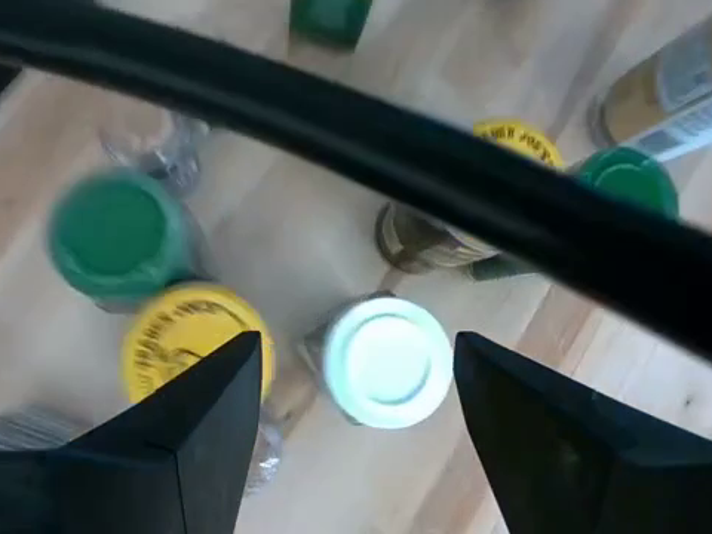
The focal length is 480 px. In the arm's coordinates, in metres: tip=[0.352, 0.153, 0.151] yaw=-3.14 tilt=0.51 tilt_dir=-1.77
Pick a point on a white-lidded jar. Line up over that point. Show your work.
White-lidded jar: pixel (377, 350)
Where the gripper would land: (329, 347)
Error right in the image ~ 0.016 m
Error up in the image ~ -0.001 m
Image right, in the arm's axes = (cos(yaw), sin(yaw)) = (cos(-3.14), sin(-3.14)) = (-1.000, -0.002)
Image up, in the arm's axes = (-sin(yaw), cos(yaw)) = (0.002, -1.000)
Move = error right * image right + error up * image up = 0.016 * (-1.000, -0.002) + (-0.001) * (0.002, -1.000) = (-0.016, 0.001) m
New position = tip + move = (0.352, 0.153) + (-0.016, 0.001) = (0.336, 0.154) m
Length of the move = sqrt((-0.016)**2 + 0.001**2) = 0.016 m
Lined up already (within 0.02 m)? 0.016 < 0.02, so yes
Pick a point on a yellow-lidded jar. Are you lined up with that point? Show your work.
Yellow-lidded jar: pixel (196, 316)
Where the gripper would land: (329, 347)
Error right in the image ~ -0.044 m
Error up in the image ~ 0.010 m
Image right, in the arm's axes = (cos(yaw), sin(yaw)) = (cos(-3.14), sin(-3.14)) = (-1.000, -0.002)
Image up, in the arm's axes = (-sin(yaw), cos(yaw)) = (0.002, -1.000)
Move = error right * image right + error up * image up = -0.044 * (-1.000, -0.002) + 0.010 * (0.002, -1.000) = (0.044, -0.010) m
New position = tip + move = (0.352, 0.153) + (0.044, -0.010) = (0.396, 0.143) m
Length of the move = sqrt(0.044**2 + (-0.010)**2) = 0.045 m
Lined up (within 0.02 m)? 0.045 >= 0.02, so no
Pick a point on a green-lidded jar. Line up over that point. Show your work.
Green-lidded jar: pixel (120, 239)
Where the gripper would land: (329, 347)
Error right in the image ~ -0.071 m
Error up in the image ~ 0.035 m
Image right, in the arm's axes = (cos(yaw), sin(yaw)) = (cos(-3.14), sin(-3.14)) = (-1.000, -0.002)
Image up, in the arm's axes = (-sin(yaw), cos(yaw)) = (0.002, -1.000)
Move = error right * image right + error up * image up = -0.071 * (-1.000, -0.002) + 0.035 * (0.002, -1.000) = (0.071, -0.035) m
New position = tip + move = (0.352, 0.153) + (0.071, -0.035) = (0.423, 0.118) m
Length of the move = sqrt(0.071**2 + (-0.035)**2) = 0.079 m
Lined up already (within 0.02 m)? 0.079 >= 0.02, so no
